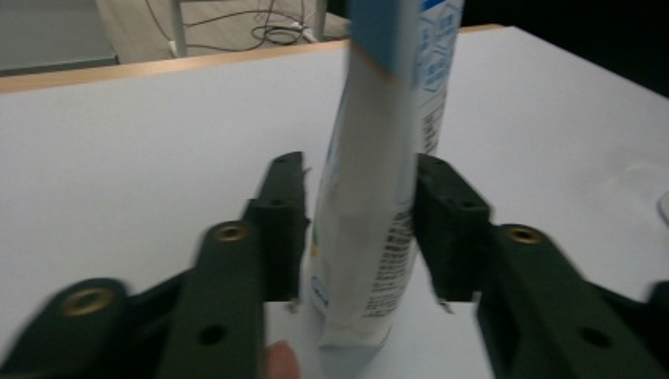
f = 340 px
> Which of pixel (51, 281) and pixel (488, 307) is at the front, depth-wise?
Checking pixel (51, 281) against pixel (488, 307), the one with less depth is pixel (488, 307).
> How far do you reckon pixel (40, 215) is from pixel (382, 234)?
The 3D distance between pixel (40, 215) and pixel (382, 234) comes to 8.0 inches.
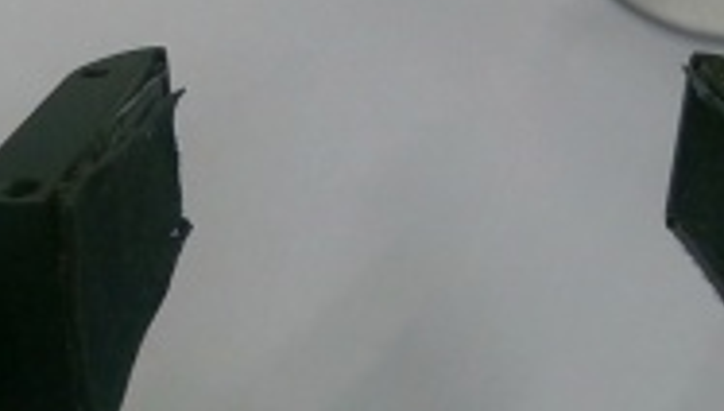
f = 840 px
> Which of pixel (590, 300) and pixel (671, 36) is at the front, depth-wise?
Checking pixel (590, 300) against pixel (671, 36), the one with less depth is pixel (590, 300).
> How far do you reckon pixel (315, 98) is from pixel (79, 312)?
The 3D distance between pixel (315, 98) and pixel (79, 312) comes to 5.6 inches.
